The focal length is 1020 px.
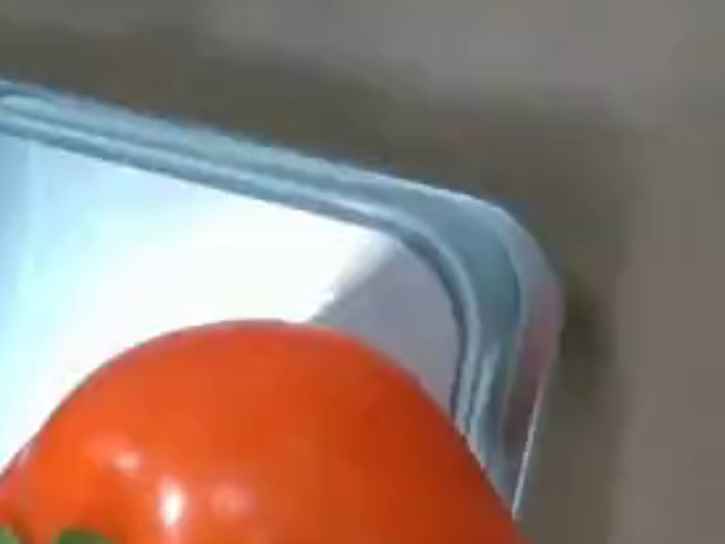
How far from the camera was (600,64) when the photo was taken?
0.184 m

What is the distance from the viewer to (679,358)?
18.8 cm

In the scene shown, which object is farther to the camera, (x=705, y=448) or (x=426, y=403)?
(x=705, y=448)

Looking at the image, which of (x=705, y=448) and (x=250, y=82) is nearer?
(x=705, y=448)

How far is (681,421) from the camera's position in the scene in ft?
0.623

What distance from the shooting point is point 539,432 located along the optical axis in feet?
0.654

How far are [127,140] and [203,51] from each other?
0.138 ft

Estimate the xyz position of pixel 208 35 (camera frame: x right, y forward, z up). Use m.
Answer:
(-0.034, 0.223, 0.052)

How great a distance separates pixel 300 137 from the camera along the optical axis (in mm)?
217

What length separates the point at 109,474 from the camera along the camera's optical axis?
0.129 metres

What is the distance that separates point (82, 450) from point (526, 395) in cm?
7.8

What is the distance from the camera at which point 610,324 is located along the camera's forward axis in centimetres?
19.2

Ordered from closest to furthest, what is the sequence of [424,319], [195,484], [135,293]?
1. [195,484]
2. [424,319]
3. [135,293]

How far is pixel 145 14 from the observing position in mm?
230

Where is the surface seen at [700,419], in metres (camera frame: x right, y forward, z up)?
(0.061, 0.188, -0.027)

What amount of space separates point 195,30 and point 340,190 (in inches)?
2.85

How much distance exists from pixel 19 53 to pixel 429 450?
16.8cm

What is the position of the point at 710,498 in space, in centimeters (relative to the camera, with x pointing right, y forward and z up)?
(6.4, 19.0, -4.1)

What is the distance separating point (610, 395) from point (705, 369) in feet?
0.060

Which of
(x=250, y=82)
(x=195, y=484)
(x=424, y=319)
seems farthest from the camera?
(x=250, y=82)

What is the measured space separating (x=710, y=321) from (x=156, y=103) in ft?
0.425

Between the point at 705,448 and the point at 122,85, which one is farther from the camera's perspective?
the point at 122,85

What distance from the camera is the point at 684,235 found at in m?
0.183
